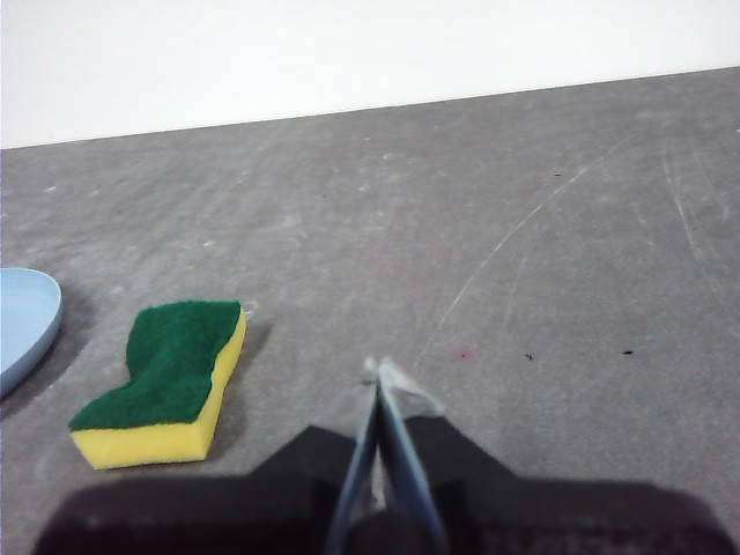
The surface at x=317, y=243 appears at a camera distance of 44.4 centimetres.
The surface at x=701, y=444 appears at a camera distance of 23.7 centimetres.
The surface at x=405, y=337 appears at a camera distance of 32.7 centimetres.
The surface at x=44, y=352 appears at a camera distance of 34.8 centimetres.
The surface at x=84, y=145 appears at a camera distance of 80.5 centimetres.
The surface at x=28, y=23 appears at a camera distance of 73.8 centimetres.
